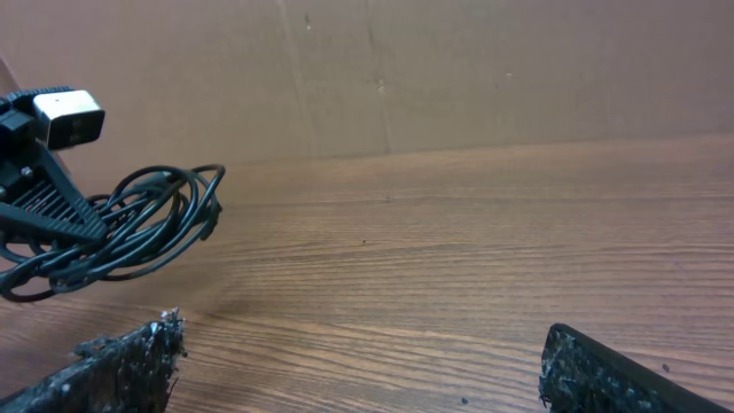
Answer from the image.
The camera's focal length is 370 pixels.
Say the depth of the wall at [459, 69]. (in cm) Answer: Somewhere near 55.2cm.
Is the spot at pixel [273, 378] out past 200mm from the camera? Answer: Yes
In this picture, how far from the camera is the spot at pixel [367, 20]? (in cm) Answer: It's roughly 55.3cm from the lens.
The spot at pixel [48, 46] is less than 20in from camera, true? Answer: No
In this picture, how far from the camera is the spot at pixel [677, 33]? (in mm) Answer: 460mm, roughly.
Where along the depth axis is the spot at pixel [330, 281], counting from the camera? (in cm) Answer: Somewhere near 38.6cm.
